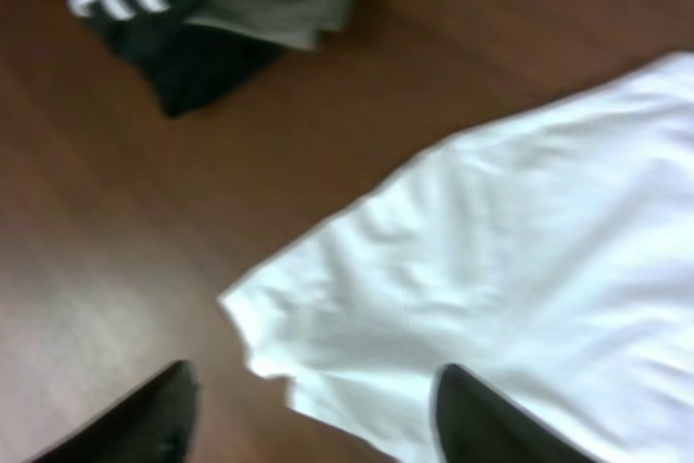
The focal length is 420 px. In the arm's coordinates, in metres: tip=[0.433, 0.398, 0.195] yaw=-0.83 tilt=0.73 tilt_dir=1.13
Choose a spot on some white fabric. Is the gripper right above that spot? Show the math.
White fabric: pixel (526, 264)
Going straight down, the gripper lands at: (411, 349)
Error right in the image ~ 0.075 m
Error up in the image ~ 0.054 m
Image right, in the arm's axes = (cos(yaw), sin(yaw)) = (cos(-0.83), sin(-0.83)) = (0.675, -0.738)
Image up, in the arm's axes = (-sin(yaw), cos(yaw)) = (0.738, 0.675)
Move = error right * image right + error up * image up = 0.075 * (0.675, -0.738) + 0.054 * (0.738, 0.675) = (0.090, -0.019) m
New position = tip + move = (0.433, 0.398) + (0.090, -0.019) = (0.523, 0.379) m
Length of the move = sqrt(0.090**2 + (-0.019)**2) = 0.092 m
Lined up (within 0.02 m)? 0.092 >= 0.02, so no
